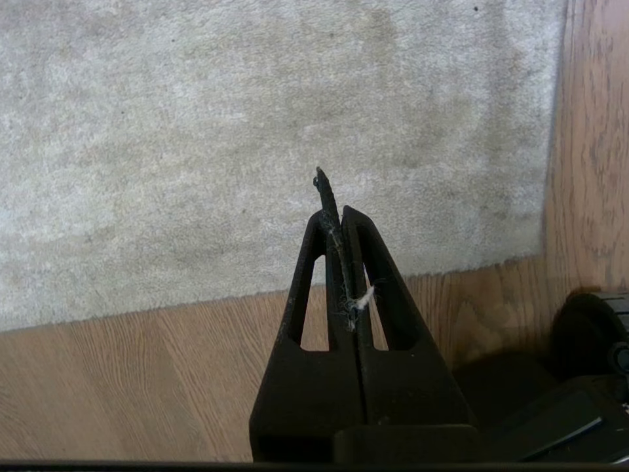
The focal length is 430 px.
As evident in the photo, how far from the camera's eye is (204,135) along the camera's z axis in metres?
0.45

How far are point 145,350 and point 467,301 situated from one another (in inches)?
17.21

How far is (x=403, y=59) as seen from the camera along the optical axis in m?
0.42

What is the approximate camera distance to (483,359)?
585 millimetres

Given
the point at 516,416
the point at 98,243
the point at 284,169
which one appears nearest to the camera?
the point at 516,416

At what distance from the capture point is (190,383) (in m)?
0.60

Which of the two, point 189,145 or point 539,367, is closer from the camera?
point 189,145

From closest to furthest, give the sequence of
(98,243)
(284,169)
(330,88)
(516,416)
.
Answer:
(516,416)
(330,88)
(284,169)
(98,243)

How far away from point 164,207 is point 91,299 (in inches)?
6.65

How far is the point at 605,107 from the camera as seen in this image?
0.45 metres

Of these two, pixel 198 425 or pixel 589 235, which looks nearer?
pixel 589 235

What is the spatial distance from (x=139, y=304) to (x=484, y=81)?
1.559 ft

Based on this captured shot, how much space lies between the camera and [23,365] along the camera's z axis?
59.1 centimetres

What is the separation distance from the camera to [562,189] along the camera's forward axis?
490 millimetres

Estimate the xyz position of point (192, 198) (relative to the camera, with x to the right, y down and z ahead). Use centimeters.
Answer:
(-13.9, -4.2, 47.9)

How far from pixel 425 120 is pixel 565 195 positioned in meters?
0.19

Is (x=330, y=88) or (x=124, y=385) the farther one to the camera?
(x=124, y=385)

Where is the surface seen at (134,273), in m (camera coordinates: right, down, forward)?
(-0.223, 0.046, 0.518)

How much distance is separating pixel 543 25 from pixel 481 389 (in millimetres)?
395

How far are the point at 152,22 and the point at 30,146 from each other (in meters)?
0.19

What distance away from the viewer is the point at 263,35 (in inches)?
16.23

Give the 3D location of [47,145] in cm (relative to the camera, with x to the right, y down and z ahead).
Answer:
(-29.0, -9.8, 45.3)

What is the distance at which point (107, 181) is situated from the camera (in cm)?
47.0
